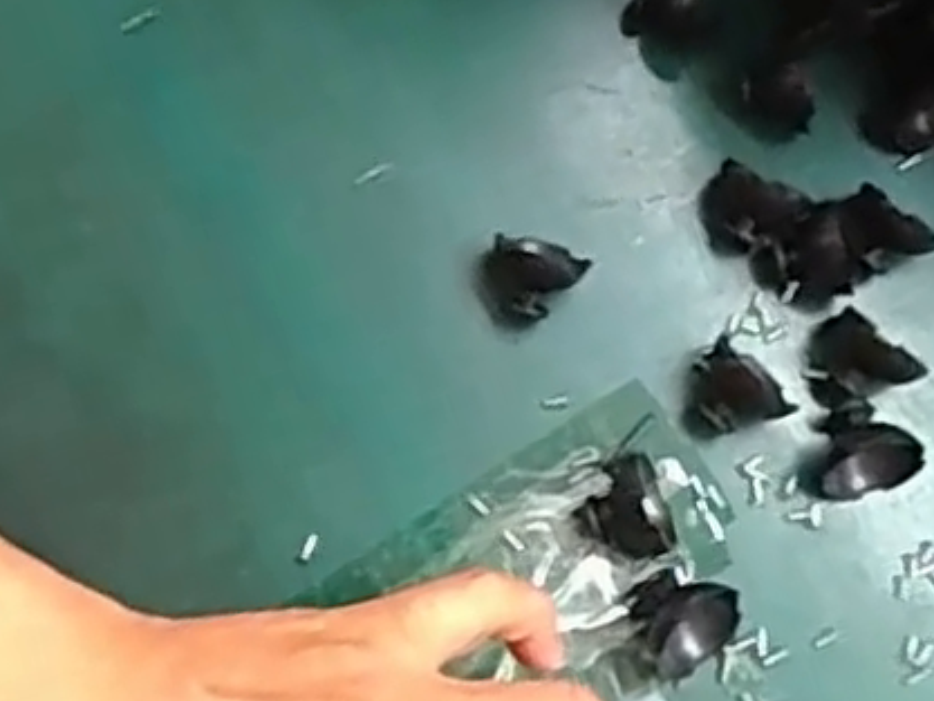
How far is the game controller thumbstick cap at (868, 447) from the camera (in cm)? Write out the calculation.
Endpoints: (800, 466), (924, 466)
True size ≈ 3.3 cm
Size in the image = 924 − 800 = 124 px
Focal length ≈ 1360 px
Distance from the camera = focal length × true size / size in the image = 1360 × 3.3 / 124 = 36.2 cm
